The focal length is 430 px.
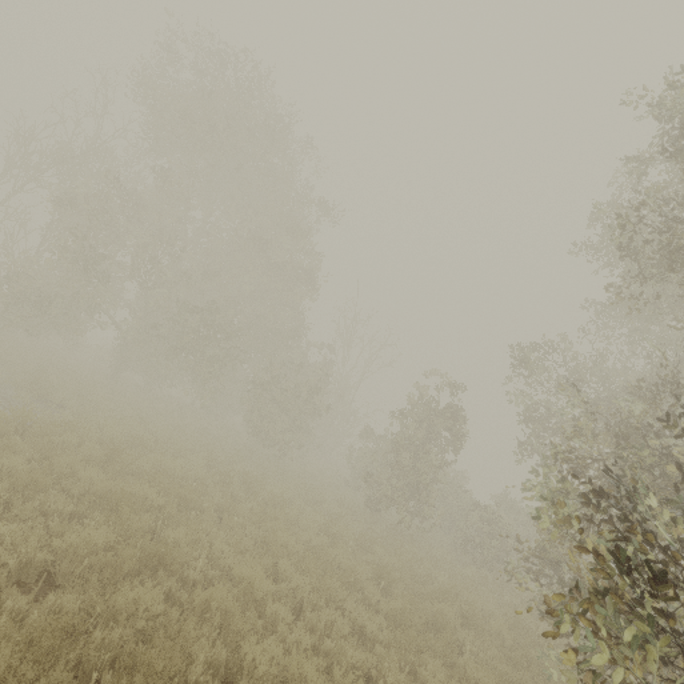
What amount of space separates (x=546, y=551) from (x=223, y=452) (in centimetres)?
1118

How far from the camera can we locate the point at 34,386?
14278 millimetres

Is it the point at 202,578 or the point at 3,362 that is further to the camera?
the point at 3,362

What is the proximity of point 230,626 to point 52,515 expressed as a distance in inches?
129

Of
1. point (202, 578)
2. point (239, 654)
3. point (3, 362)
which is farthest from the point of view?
point (3, 362)

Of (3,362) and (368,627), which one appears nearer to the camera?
(368,627)

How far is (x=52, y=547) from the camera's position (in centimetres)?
573

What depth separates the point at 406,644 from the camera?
721cm

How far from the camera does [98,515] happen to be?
7.00 m

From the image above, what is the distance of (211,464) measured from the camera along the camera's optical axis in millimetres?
13972

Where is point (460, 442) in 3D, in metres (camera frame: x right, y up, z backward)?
(4.38, -3.64, -16.04)

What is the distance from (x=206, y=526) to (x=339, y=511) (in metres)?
6.94

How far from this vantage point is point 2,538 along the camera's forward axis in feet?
18.1

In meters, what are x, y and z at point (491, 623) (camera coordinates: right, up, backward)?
(3.30, -6.18, -9.85)

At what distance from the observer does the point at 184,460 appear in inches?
510

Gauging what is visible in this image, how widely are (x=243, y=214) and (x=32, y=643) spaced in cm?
2176

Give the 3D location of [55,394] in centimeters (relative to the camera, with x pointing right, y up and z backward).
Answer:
(-968, -171, -1459)

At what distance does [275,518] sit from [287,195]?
671 inches

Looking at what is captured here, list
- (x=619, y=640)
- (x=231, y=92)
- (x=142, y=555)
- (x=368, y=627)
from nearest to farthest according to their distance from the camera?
(x=619, y=640), (x=142, y=555), (x=368, y=627), (x=231, y=92)

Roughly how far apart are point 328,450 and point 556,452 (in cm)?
2348

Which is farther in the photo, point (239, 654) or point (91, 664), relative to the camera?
point (239, 654)

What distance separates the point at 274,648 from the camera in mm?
5439

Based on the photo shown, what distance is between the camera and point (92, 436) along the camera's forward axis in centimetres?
1092
